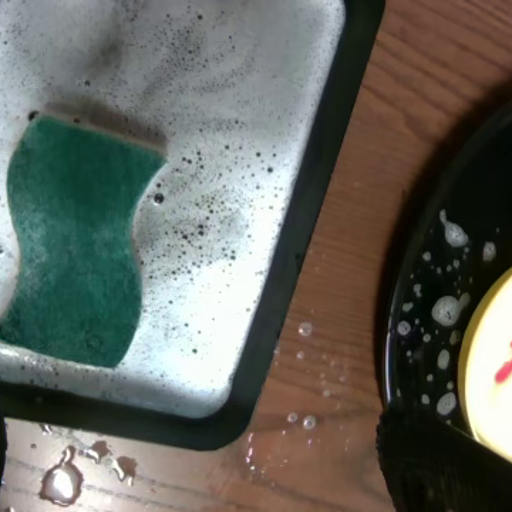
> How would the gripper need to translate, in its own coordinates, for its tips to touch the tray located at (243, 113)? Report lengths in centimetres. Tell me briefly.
It's 2.9 centimetres to the right, 3.2 centimetres up and 19.2 centimetres forward.
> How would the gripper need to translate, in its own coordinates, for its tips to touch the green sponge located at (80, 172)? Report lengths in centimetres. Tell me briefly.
It's 5.3 centimetres to the left, 1.2 centimetres up and 14.4 centimetres forward.
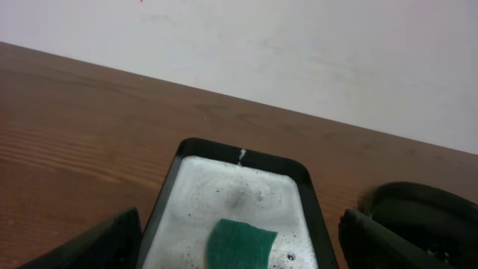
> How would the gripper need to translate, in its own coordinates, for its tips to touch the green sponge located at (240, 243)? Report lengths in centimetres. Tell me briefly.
It's 0.0 centimetres to the right, 12.4 centimetres down and 9.3 centimetres forward.
